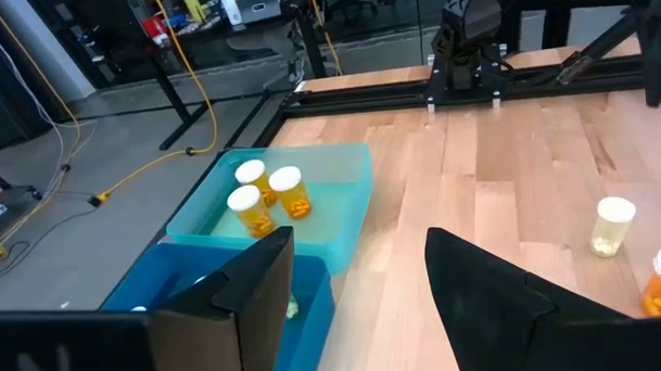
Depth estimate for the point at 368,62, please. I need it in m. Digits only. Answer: 3.21
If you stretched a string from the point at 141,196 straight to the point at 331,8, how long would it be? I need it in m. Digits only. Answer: 2.68
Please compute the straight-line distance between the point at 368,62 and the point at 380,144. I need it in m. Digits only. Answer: 2.83
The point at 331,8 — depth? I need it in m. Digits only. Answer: 3.70
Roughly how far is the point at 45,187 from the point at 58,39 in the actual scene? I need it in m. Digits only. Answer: 2.61
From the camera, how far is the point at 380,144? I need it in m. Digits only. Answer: 0.60
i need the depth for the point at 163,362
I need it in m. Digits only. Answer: 0.04
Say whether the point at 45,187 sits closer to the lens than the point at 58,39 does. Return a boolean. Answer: true
